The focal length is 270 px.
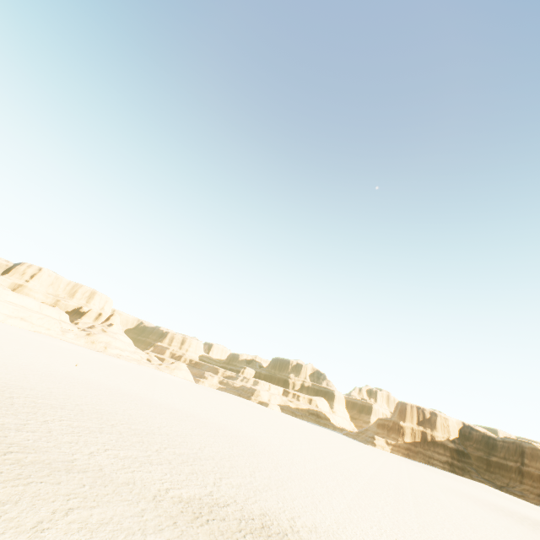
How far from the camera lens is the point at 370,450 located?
63.3 m

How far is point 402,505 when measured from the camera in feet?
64.4

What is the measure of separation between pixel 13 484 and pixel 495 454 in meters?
106

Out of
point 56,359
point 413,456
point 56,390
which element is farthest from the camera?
point 413,456

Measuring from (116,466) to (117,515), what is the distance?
3491mm

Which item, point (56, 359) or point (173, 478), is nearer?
point (173, 478)

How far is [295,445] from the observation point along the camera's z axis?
3111 centimetres

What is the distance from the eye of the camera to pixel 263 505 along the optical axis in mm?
11297

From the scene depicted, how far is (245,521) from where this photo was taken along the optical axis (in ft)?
31.0

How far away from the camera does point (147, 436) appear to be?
1536 cm

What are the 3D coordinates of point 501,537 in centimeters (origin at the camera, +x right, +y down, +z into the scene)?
(1760, 2029, 2052)

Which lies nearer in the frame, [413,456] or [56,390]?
[56,390]

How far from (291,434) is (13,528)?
4093 centimetres

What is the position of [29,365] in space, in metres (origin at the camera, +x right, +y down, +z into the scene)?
(-21.87, 8.70, 24.52)

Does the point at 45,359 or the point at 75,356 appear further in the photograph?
the point at 75,356

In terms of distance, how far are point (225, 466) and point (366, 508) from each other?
8.87 m

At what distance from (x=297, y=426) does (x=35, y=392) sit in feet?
187

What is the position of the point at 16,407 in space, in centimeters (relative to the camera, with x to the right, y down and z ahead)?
(-1207, 657, 1285)

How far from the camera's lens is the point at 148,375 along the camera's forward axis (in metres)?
64.0

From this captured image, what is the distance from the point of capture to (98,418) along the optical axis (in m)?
15.7

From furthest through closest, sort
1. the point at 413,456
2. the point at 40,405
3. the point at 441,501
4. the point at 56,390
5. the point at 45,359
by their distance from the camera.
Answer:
the point at 413,456
the point at 45,359
the point at 441,501
the point at 56,390
the point at 40,405

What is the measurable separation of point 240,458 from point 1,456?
1286cm

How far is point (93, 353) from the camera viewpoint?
6612 centimetres
